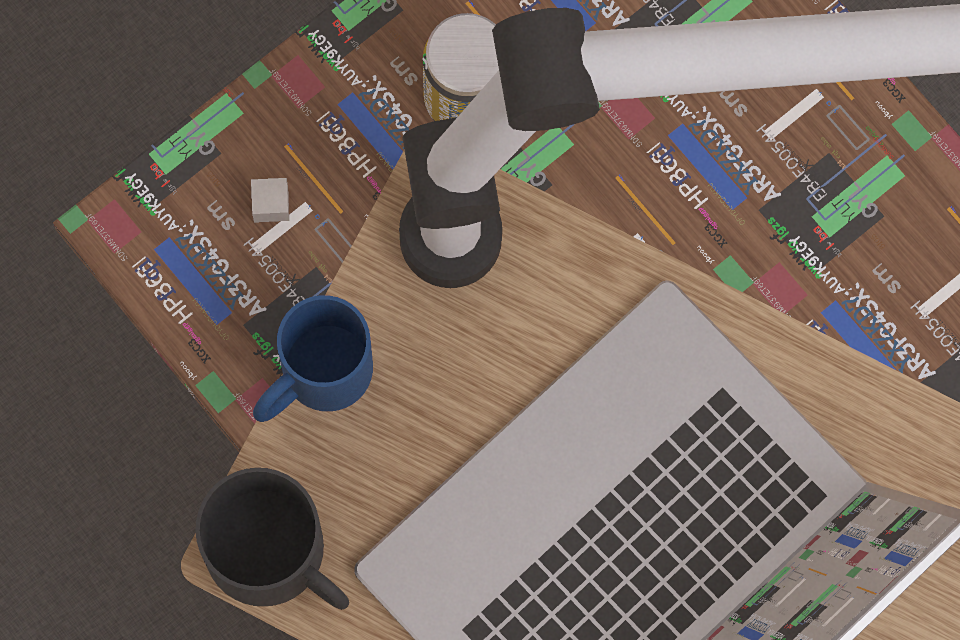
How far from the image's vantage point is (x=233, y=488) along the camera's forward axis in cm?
260.9

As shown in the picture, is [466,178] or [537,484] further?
[537,484]

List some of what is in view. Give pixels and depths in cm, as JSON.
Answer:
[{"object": "cube", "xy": [270, 200], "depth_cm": 267.5}, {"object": "mug", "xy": [320, 358], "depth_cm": 267.3}]

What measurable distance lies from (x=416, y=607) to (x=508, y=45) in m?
0.528

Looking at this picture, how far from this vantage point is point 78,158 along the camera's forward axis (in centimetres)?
350.9

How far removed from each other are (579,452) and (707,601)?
14.4 cm

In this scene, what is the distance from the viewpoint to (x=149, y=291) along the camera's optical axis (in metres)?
2.687

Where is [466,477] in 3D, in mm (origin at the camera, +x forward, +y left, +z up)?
(2647, 10, -115)

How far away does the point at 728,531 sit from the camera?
263.9 centimetres

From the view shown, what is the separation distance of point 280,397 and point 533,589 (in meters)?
0.232

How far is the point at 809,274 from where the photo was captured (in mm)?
2694

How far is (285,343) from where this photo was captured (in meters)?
2.629

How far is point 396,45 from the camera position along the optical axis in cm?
272.8

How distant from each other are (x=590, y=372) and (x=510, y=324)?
7.1cm

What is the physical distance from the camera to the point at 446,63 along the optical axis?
2.602 m

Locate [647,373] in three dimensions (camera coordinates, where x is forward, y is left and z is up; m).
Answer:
(2.664, -0.124, -0.039)

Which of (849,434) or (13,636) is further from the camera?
(13,636)
